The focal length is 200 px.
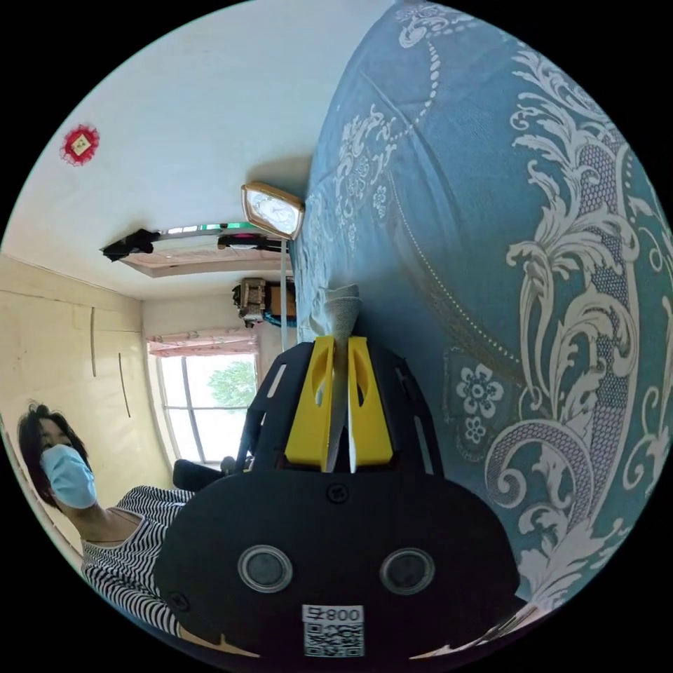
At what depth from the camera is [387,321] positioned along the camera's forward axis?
0.377m

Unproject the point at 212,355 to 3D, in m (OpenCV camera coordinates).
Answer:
(-3.245, 0.309, 4.388)

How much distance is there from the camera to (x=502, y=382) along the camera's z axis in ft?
0.503

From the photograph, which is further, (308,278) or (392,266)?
(308,278)

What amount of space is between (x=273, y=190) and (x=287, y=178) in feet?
0.450

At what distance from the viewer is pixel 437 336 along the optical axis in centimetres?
24.9

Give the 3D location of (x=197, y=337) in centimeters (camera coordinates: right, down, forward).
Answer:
(-359.0, -13.3, 417.9)

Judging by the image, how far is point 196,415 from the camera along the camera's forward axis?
179.58 inches

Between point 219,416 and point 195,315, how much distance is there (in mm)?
2868

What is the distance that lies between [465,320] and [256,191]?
5.365ft

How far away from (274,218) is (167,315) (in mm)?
4658

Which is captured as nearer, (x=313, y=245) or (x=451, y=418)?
(x=451, y=418)

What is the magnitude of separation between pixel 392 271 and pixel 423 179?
174 mm

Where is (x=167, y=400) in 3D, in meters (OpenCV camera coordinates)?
(-5.033, 1.681, 4.274)

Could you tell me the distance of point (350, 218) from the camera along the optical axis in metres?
0.530

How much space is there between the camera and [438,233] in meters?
0.226

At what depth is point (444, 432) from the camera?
226 millimetres

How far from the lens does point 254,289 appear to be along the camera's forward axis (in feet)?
11.877

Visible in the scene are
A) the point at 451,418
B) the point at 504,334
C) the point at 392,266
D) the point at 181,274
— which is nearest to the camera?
the point at 504,334

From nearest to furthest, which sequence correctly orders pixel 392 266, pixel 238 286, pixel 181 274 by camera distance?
pixel 392 266 < pixel 181 274 < pixel 238 286

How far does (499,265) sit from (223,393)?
19.282 ft

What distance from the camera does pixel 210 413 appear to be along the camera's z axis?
4.683m
